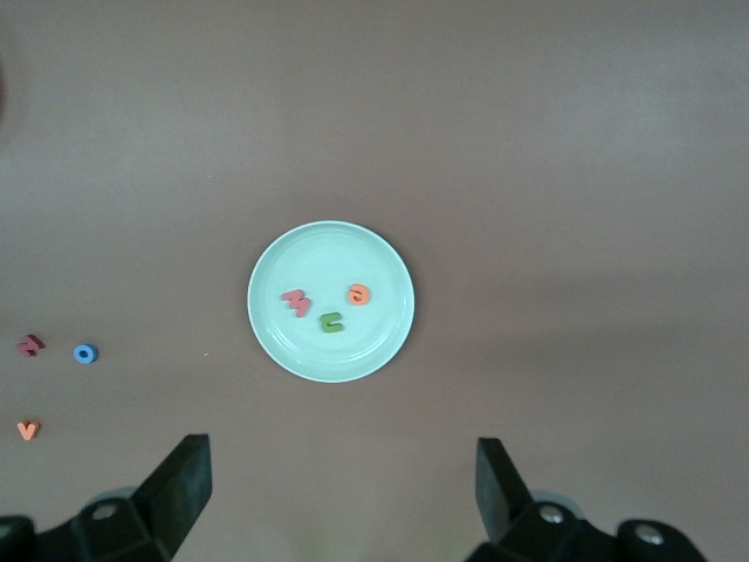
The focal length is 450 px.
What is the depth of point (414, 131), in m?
0.523
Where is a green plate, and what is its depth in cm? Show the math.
Location: (276, 341)
Endpoints: (247, 301), (414, 301)
Size in pixels = 414 − 247 = 167 px
Real size ≈ 19.9 cm
Distance = focal length × real size / size in pixels = 450 × 19.9 / 167 = 53.6 cm
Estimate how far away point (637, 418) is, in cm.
59.3
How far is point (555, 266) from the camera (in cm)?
55.4
